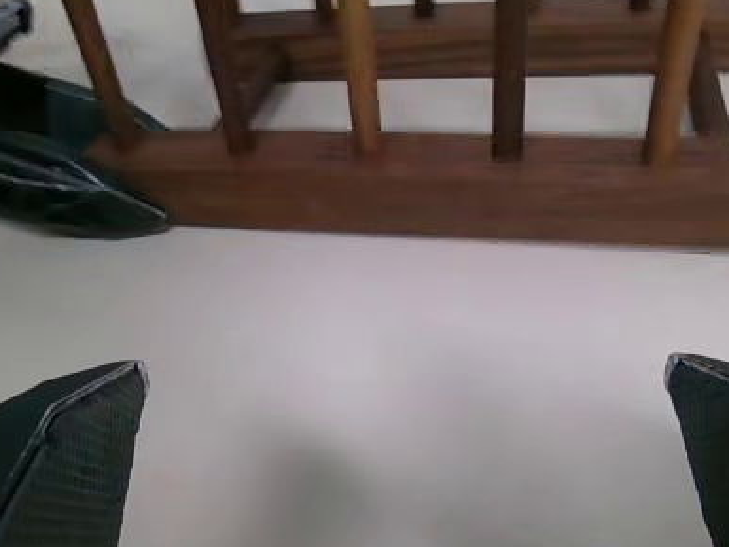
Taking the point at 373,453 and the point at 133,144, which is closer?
the point at 373,453

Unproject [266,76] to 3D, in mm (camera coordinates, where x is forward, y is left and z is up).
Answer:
(275, 36, 70)

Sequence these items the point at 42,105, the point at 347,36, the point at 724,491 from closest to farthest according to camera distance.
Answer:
the point at 724,491 < the point at 347,36 < the point at 42,105

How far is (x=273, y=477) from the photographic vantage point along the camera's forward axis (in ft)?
0.500

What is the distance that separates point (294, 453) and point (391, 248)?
0.231ft

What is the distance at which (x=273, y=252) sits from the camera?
0.699 ft

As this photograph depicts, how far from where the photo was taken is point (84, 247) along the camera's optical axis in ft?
0.745

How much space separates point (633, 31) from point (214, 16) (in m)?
0.143

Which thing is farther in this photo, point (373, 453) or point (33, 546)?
point (373, 453)

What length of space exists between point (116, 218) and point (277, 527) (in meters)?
0.115

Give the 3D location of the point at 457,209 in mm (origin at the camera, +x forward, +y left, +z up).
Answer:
(199, -24, 16)

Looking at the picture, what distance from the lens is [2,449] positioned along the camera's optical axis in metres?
0.067

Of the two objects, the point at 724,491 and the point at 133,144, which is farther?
the point at 133,144

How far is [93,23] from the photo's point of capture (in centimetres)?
20.5

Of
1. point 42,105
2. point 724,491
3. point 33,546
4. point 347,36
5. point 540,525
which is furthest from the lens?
point 42,105

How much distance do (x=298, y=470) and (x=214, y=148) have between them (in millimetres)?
105

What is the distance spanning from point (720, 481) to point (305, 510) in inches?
3.27

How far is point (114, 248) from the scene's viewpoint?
0.225 metres

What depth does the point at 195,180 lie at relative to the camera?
0.215m

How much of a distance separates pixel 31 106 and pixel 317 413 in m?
0.151

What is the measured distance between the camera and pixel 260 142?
216 millimetres

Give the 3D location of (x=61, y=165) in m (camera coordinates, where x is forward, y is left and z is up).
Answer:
(0.215, 0.087, 0.031)

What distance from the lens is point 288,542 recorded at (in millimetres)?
141
